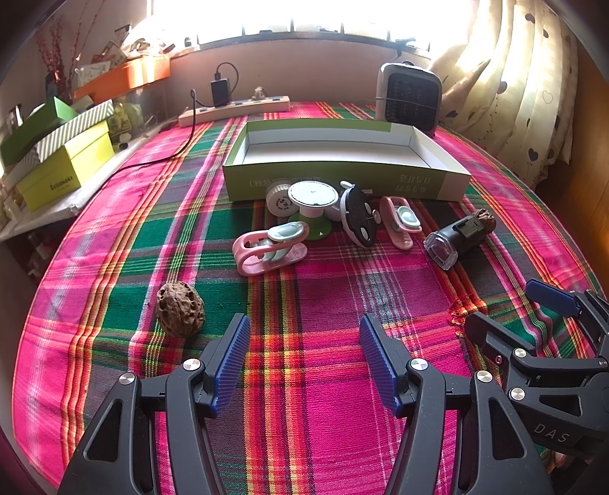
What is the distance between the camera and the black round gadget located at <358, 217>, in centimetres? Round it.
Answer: 15
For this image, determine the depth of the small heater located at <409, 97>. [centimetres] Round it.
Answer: 29
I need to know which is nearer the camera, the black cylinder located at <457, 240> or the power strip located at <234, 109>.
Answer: black cylinder
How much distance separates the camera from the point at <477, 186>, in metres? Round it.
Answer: 0.24
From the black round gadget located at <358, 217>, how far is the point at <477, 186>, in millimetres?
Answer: 231
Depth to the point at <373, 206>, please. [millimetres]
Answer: 195
